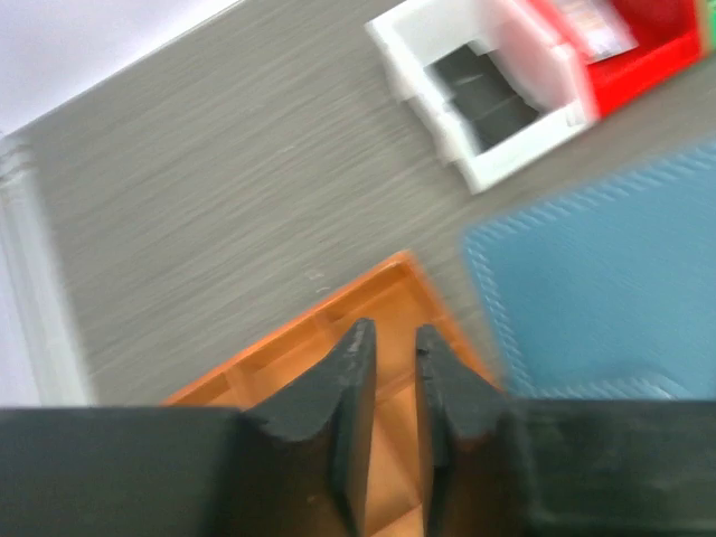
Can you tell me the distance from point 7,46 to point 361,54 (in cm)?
39.4

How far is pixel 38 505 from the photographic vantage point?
0.105 ft

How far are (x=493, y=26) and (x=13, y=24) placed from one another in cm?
51.2

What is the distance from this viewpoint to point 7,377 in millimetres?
523

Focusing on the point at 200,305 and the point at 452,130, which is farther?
the point at 200,305

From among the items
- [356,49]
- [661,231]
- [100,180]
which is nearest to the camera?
[661,231]

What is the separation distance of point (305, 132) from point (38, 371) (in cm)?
37.5

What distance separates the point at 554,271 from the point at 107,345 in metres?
0.496

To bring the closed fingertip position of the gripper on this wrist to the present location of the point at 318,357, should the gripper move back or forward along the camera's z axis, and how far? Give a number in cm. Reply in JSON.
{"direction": "forward", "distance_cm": 28.1}

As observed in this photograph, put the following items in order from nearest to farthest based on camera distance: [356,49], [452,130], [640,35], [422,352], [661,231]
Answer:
[661,231] < [422,352] < [452,130] < [640,35] < [356,49]

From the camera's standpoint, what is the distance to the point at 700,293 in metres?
0.090

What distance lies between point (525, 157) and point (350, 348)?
347 mm

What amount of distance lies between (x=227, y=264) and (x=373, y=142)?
7.48 inches

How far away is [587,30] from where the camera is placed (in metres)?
0.460

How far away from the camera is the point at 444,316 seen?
1.205 feet

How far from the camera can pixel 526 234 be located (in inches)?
4.05

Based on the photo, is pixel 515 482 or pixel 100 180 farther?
pixel 100 180

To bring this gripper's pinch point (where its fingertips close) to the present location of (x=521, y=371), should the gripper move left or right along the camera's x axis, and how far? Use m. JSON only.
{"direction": "right", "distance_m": 0.027}

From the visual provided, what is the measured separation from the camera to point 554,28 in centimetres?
38.8

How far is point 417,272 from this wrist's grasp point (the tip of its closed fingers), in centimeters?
24.0

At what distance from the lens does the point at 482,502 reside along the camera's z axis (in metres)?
0.048

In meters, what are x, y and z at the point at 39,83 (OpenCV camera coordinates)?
(-0.381, -0.223, 0.613)

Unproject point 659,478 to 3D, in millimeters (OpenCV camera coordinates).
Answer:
(20, 14, 30)

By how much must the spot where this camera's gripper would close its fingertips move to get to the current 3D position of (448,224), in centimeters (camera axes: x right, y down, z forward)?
(7.3, -6.0, 29.3)

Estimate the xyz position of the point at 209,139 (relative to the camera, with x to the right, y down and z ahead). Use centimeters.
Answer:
(-16.3, -14.3, 55.1)

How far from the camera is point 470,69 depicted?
48.4 centimetres
